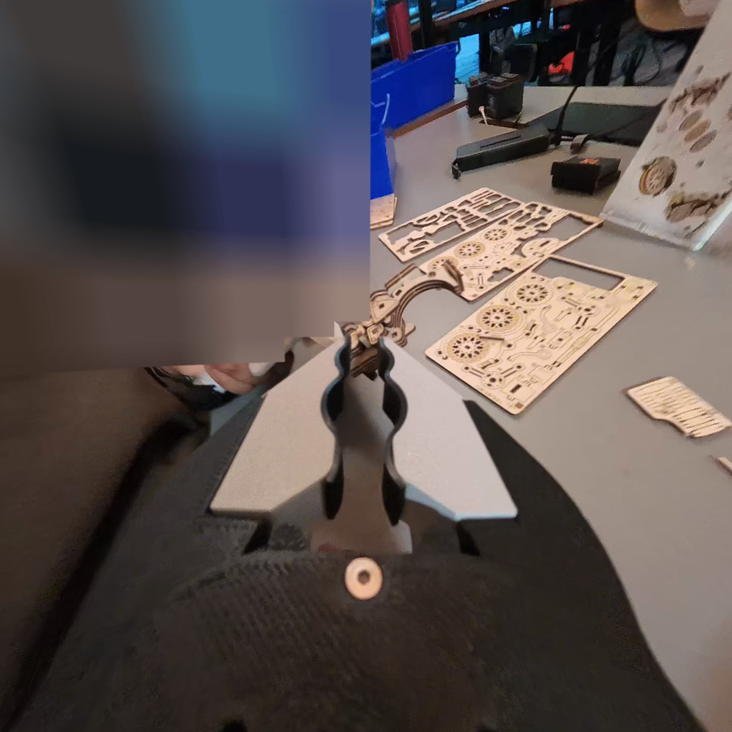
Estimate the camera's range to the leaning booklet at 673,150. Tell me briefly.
In camera coordinates, the leaning booklet at 673,150 has a depth of 24.7 cm.
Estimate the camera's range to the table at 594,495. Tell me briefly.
In camera coordinates, the table at 594,495 has a depth of 16.6 cm.
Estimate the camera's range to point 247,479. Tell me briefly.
In camera coordinates, point 247,479 has a depth of 7.0 cm.
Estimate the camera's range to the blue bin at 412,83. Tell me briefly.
In camera coordinates, the blue bin at 412,83 has a depth of 72.7 cm.
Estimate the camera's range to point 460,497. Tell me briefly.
In camera coordinates, point 460,497 has a depth of 6.7 cm.
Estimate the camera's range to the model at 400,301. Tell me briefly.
In camera coordinates, the model at 400,301 has a depth of 17.9 cm.
